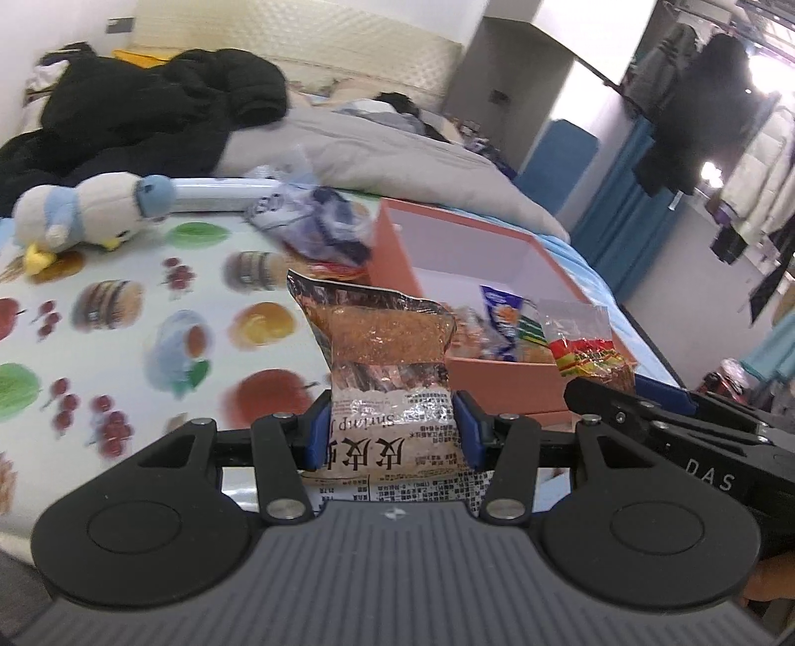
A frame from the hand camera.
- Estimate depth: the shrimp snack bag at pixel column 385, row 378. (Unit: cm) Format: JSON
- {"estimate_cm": 13.9}
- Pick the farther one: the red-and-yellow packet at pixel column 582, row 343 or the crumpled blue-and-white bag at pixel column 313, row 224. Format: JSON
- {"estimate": "crumpled blue-and-white bag"}
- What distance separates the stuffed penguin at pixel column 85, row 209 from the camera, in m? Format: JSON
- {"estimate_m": 0.351}
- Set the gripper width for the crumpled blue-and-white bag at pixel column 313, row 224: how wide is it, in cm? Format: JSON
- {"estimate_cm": 11.3}
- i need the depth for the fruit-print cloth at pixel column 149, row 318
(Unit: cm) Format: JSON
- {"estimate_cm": 37.6}
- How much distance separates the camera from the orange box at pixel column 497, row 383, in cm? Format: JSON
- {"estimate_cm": 35.2}
